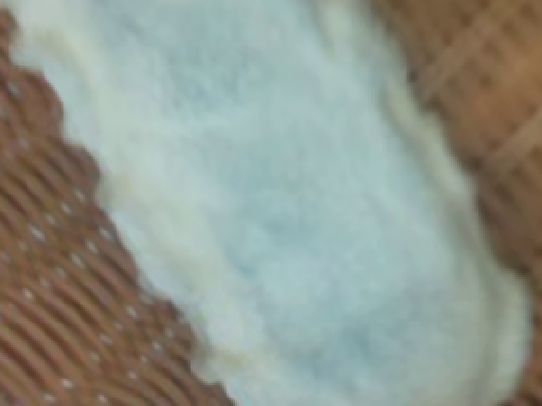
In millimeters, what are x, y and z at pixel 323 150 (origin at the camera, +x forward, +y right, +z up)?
(209, 9, 9)

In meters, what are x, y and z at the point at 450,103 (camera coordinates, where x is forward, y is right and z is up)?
(0.245, 0.038, 0.021)

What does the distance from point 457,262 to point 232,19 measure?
2.45 inches

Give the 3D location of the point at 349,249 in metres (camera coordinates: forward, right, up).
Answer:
(0.210, 0.014, -0.009)

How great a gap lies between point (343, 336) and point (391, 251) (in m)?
0.018

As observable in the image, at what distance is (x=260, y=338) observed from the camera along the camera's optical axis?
0.209 meters

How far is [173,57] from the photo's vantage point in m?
0.205

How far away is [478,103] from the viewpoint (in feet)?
0.806

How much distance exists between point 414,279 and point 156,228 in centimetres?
4.8

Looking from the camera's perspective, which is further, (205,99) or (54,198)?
(54,198)

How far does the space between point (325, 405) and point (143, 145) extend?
0.057m

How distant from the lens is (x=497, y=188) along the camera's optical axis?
0.816ft

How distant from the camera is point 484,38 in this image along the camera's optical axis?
24.4 cm

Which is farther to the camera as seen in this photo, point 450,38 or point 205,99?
point 450,38

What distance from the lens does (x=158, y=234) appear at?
0.691ft

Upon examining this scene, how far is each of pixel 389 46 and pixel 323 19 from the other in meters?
0.017

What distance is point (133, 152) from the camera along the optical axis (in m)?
0.208

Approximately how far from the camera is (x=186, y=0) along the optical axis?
204 millimetres

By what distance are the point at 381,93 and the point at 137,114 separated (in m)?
0.045

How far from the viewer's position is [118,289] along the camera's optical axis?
9.01 inches
